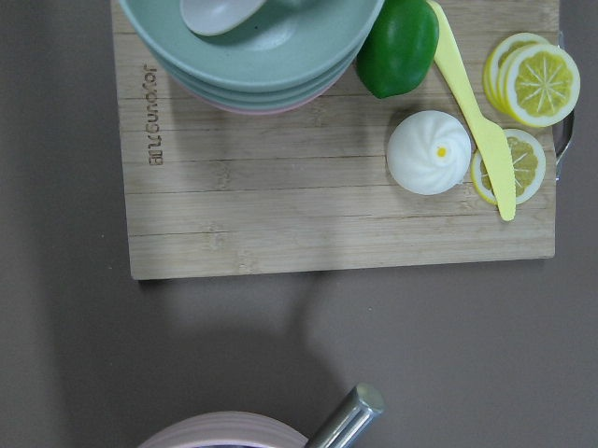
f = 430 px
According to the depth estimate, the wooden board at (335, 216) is 32.6cm from the camera.
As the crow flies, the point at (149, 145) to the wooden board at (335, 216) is 14.5cm.
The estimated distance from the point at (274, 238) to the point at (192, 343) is 11.0cm.
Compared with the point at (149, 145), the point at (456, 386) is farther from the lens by 5.6cm.
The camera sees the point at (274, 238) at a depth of 32.4cm.
